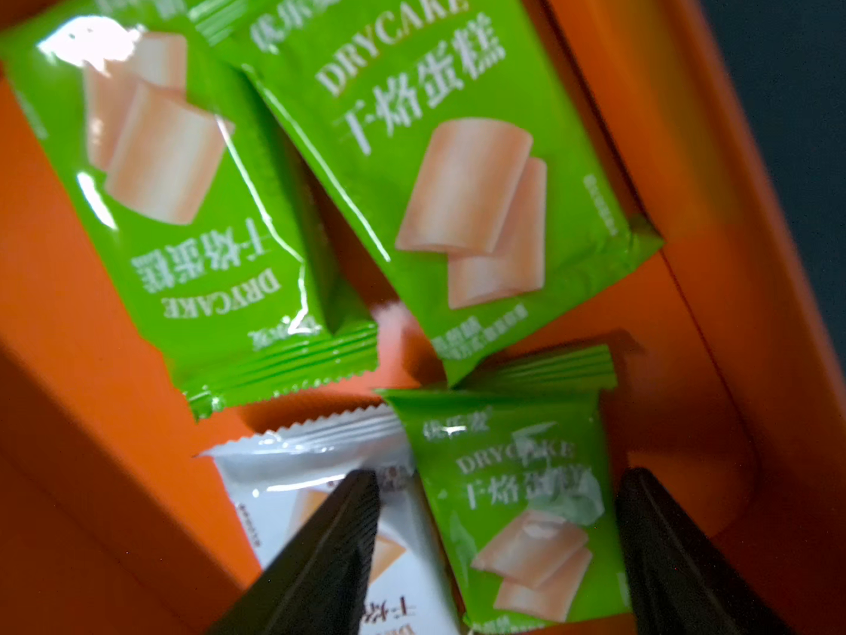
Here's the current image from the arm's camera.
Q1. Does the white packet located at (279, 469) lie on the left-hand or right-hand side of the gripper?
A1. left

